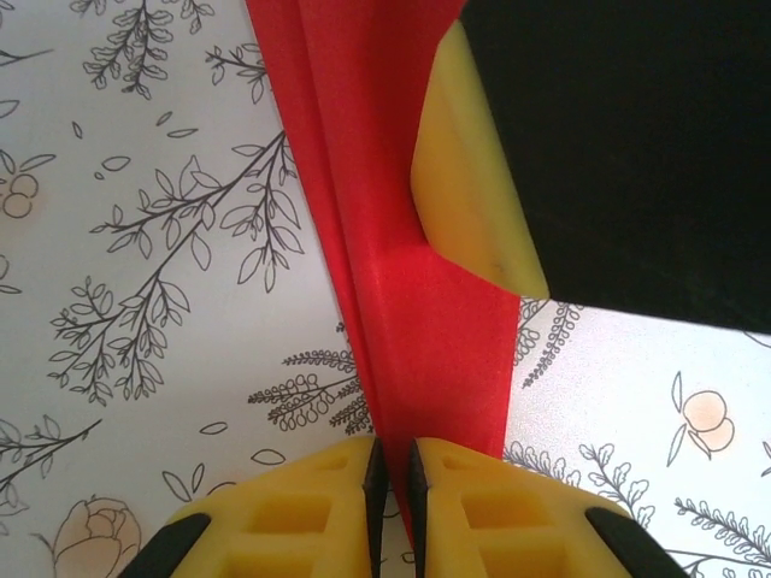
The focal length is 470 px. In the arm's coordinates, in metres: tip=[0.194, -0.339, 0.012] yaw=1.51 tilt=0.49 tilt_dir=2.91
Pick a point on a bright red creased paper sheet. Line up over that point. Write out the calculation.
Bright red creased paper sheet: at (431, 330)
Spot straight below the gripper: (398, 461)
Error right in the picture ≈ 0.007 m
Error up in the picture ≈ 0.026 m
Picture right, in the arm's axes = (cos(yaw), sin(yaw)) = (cos(1.51), sin(1.51)) = (0.061, 0.998)
Picture up, in the arm's axes = (-sin(yaw), cos(yaw)) = (-0.998, 0.061)
Move = error right * picture right + error up * picture up = 0.007 * (0.061, 0.998) + 0.026 * (-0.998, 0.061) = (-0.026, 0.009) m
New position = tip + move = (0.194, -0.339) + (-0.026, 0.009) = (0.168, -0.330) m
Distance to move = sqrt((-0.026)^2 + 0.009^2) = 0.028 m
Lined up before moving (within 0.02 m)? 0.028 >= 0.02, so no
